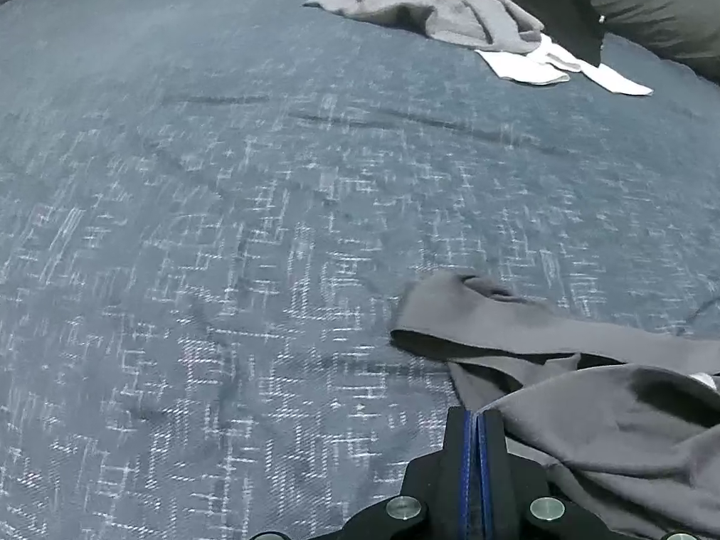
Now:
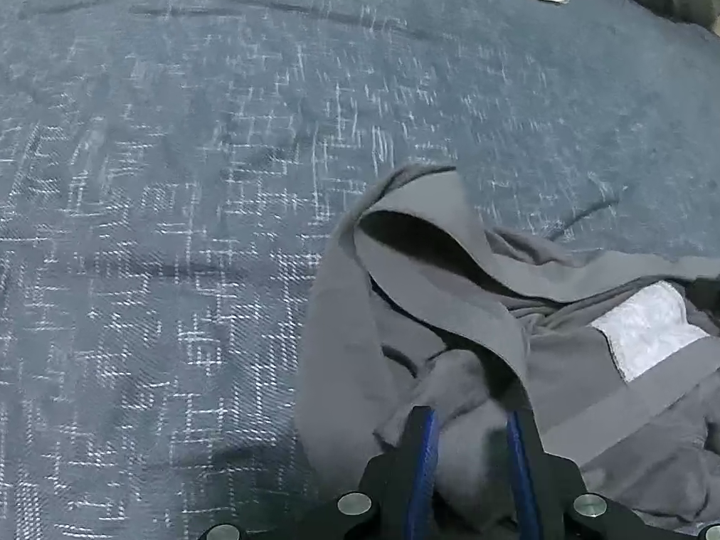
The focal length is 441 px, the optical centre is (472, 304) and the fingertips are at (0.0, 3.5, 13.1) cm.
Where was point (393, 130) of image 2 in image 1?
[556, 250]
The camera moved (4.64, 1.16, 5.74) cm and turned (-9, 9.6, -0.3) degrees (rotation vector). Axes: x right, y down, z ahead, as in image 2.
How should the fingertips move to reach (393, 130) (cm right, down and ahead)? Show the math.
In image 1: (556, 250)
Lens distortion: too large to triangulate
Depth by eye ~ 20.7 cm
Right of the camera ~ -4.0 cm
Down from the camera ~ -8.7 cm
Offset = (right, down, depth) - fingertips = (-4.0, -8.7, 20.7) - (0.0, 3.5, 13.1) = (-4.0, -12.2, 7.6) cm
If I closed now, would that point be between the fingertips? no
